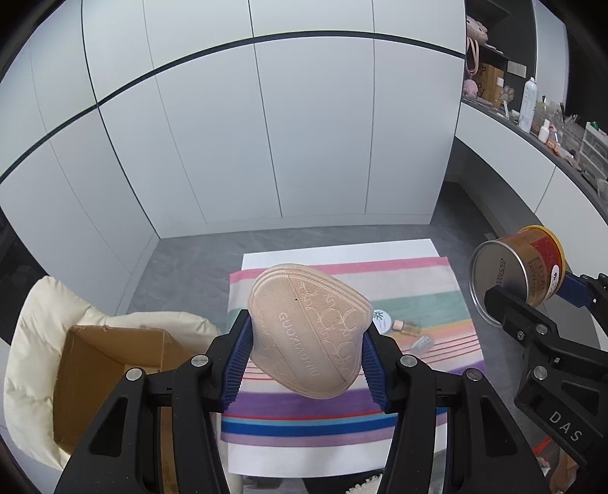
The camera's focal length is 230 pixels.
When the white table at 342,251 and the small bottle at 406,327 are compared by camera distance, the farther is the white table.
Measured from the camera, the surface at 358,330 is 10 centimetres away.
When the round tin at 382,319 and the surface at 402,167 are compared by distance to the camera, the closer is the round tin at 382,319.
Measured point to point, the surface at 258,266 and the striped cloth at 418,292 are 41 centimetres apart.
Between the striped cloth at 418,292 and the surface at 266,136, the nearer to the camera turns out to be the striped cloth at 418,292.
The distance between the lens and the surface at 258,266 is 60 centimetres.
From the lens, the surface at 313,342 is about 10 centimetres away.
